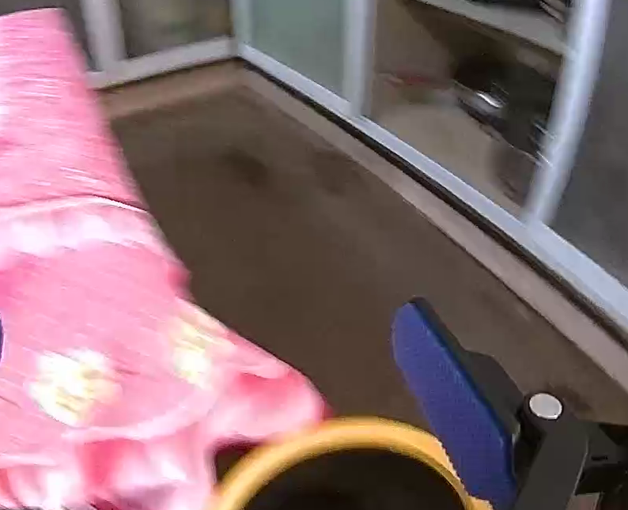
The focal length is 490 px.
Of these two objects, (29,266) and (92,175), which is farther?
(92,175)

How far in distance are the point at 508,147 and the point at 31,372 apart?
0.981 metres

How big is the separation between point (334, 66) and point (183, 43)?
0.618 m

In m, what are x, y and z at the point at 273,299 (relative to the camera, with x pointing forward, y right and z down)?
(0.955, -0.078, 0.087)

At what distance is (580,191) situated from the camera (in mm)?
762

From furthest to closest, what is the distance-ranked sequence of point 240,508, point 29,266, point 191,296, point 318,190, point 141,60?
point 141,60, point 318,190, point 191,296, point 240,508, point 29,266

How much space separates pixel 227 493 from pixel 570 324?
74.9 centimetres

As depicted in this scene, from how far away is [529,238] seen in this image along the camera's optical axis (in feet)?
2.885

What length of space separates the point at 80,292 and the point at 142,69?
1.396 meters

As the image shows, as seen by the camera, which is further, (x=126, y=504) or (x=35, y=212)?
(x=126, y=504)

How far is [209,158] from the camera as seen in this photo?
4.283ft

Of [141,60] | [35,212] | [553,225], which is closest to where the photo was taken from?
[35,212]

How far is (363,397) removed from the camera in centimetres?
80.6

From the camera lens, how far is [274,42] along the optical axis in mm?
1370

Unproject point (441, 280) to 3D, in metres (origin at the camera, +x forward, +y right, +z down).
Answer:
(1.013, 0.272, 0.060)

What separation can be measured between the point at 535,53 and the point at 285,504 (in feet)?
2.951

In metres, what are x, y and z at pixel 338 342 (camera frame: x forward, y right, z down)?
(0.888, 0.048, 0.161)

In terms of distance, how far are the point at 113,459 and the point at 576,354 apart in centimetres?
88.8

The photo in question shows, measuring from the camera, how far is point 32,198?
0.954ft

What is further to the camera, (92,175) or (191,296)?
(191,296)

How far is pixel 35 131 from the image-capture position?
35.7 cm

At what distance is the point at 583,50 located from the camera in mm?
630

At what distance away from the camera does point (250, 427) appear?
40.5cm
